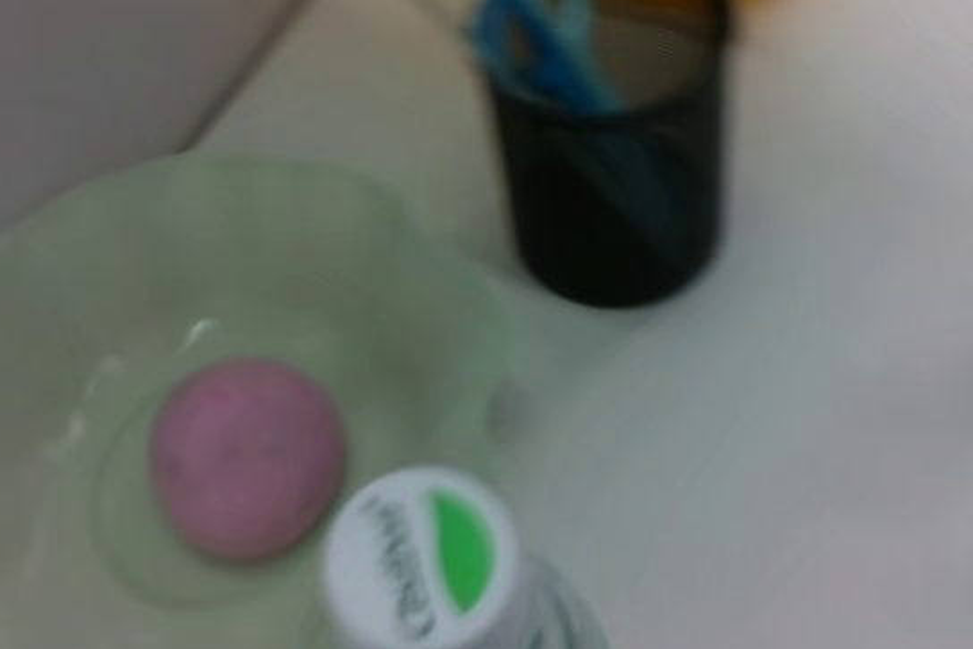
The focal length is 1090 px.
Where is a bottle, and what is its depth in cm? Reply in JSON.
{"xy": [430, 578], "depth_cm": 16.6}
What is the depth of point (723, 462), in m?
0.355
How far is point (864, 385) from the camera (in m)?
0.363
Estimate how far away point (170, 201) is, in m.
0.411
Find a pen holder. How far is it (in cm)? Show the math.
Position in the image: (617, 192)
Opposite edges: (494, 114), (721, 125)
Apparent size = √((721 - 494)² + (125 - 114)²) = 227 px
Actual size ≈ 7.0 cm
Distance = focal length · actual size / apparent size = 1090 · 7.0 / 227 = 33.6 cm
